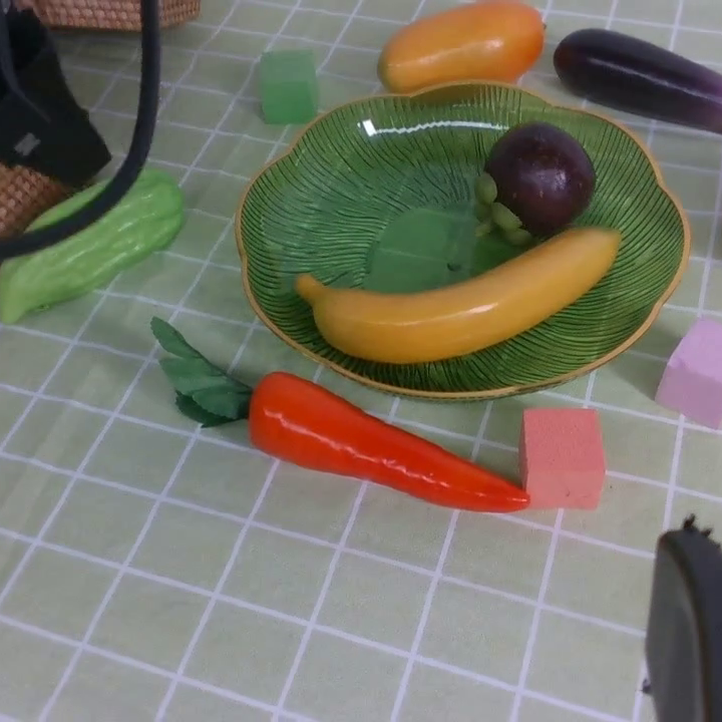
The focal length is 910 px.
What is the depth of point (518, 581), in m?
0.423
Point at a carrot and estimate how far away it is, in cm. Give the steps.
Position in the image: (312, 429)
Endpoints: (161, 365), (515, 511)
Span in pixels = sqrt((515 - 161)^2 + (511 - 365)^2) = 383 px
Actual span: about 18.9 cm
Distance from the camera = focal length * actual span / span in pixels = 910 * 18.9 / 383 = 44.9 cm
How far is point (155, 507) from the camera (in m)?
0.459
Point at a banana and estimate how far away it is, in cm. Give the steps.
Position in the image: (423, 327)
Endpoints: (317, 326), (601, 278)
Span in pixels = sqrt((601 - 317)^2 + (326 - 278)^2) = 288 px
Actual span: about 15.7 cm
Distance from the camera = focal length * actual span / span in pixels = 910 * 15.7 / 288 = 49.6 cm
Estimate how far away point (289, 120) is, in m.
0.642
